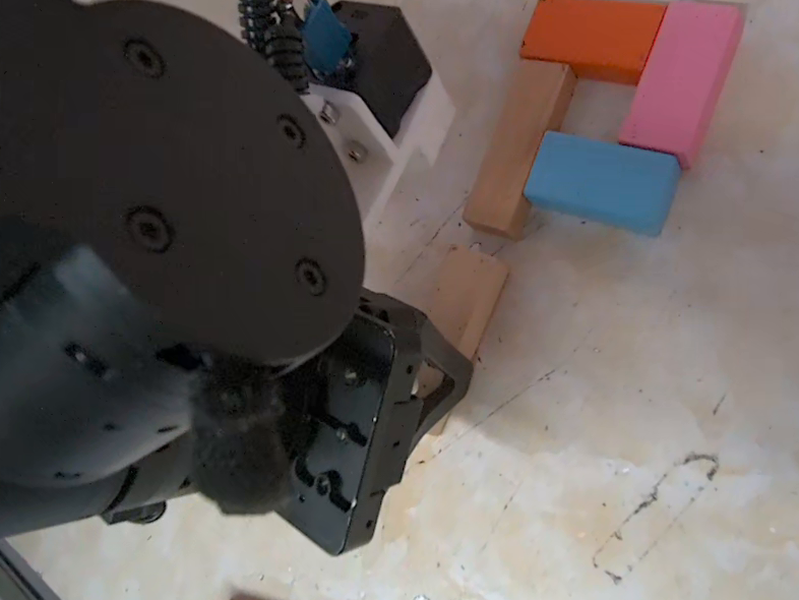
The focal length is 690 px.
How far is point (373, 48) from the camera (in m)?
0.207
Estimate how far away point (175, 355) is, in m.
0.091
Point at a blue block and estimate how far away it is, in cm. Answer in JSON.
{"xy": [604, 182], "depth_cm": 27.7}
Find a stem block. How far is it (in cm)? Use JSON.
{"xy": [518, 150], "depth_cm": 30.3}
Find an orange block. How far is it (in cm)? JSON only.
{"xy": [596, 36], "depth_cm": 29.6}
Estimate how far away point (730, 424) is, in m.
0.245
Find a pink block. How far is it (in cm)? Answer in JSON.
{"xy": [684, 80], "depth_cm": 27.2}
